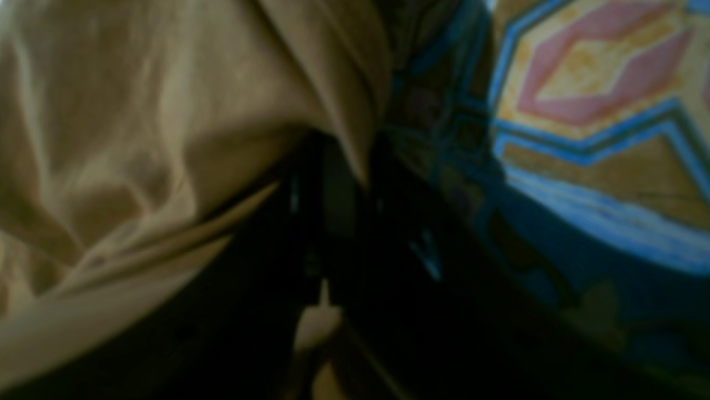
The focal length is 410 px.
I'm wondering how far the fabric at (138, 68) is from pixel (486, 217). Give it in centimetres. Reply in plain English. It's about 12.6 cm.
Check whether the distance from the camera to the fabric at (138, 68) exceeds 30 cm. (Y/N) N
is pixel (173, 160) nearer to camera compared to pixel (655, 290)
(Y/N) N
